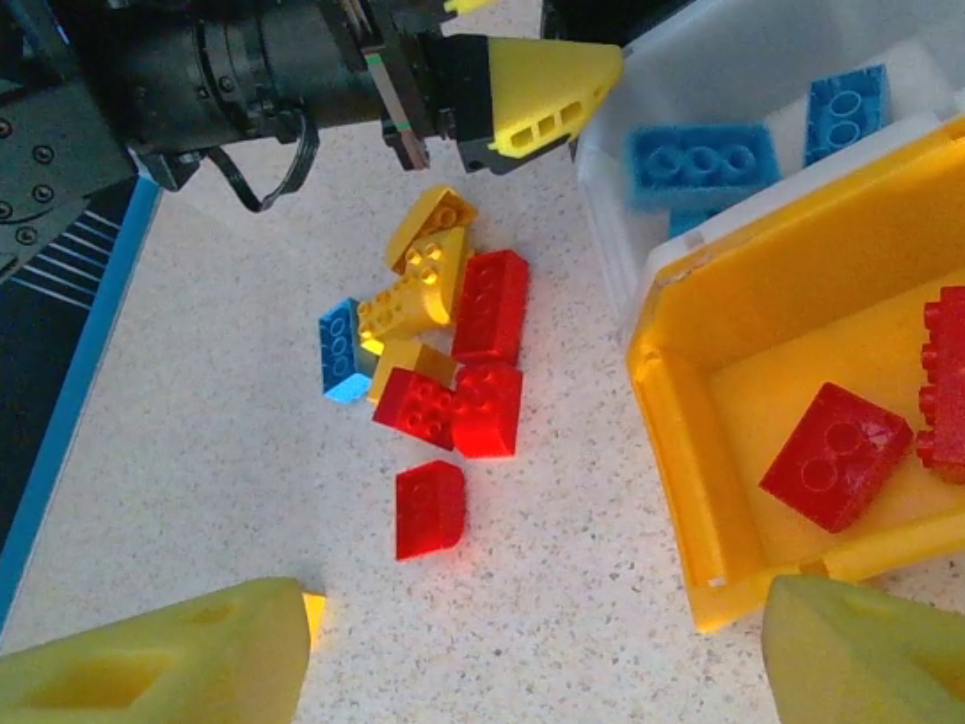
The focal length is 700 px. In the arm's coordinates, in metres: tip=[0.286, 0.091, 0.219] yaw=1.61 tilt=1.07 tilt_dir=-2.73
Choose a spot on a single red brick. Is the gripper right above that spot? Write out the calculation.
Single red brick: pixel (427, 507)
Going straight down, the gripper lands at: (860, 678)
Offset right in the image ≈ -0.187 m
Offset up in the image ≈ 0.087 m
Image right, in the arm's axes = (cos(yaw), sin(yaw)) = (cos(1.61), sin(1.61)) = (-0.039, 0.999)
Image up, in the arm's axes = (-sin(yaw), cos(yaw)) = (-0.999, -0.039)
Move = offset right × image right + offset up × image up = -0.187 × (-0.039, 0.999) + 0.087 × (-0.999, -0.039) = (-0.080, -0.190) m
Target = tip + move = (0.286, 0.091) + (-0.080, -0.190) = (0.206, -0.099) m
Distance to move = √((-0.080)² + (-0.190)²) = 0.206 m
Lined up (within 0.02 m)? 0.206 ≥ 0.02, so no
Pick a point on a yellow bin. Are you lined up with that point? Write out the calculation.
Yellow bin: pixel (674, 420)
Going straight down, the gripper lands at: (860, 678)
Offset right in the image ≈ -0.039 m
Offset up in the image ≈ 0.093 m
Image right, in the arm's axes = (cos(yaw), sin(yaw)) = (cos(1.61), sin(1.61)) = (-0.039, 0.999)
Image up, in the arm's axes = (-sin(yaw), cos(yaw)) = (-0.999, -0.039)
Move = offset right × image right + offset up × image up = -0.039 × (-0.039, 0.999) + 0.093 × (-0.999, -0.039) = (-0.091, -0.043) m
Target = tip + move = (0.286, 0.091) + (-0.091, -0.043) = (0.195, 0.048) m
Distance to move = √((-0.091)² + (-0.043)²) = 0.101 m
Lined up (within 0.02 m)? 0.101 ≥ 0.02, so no
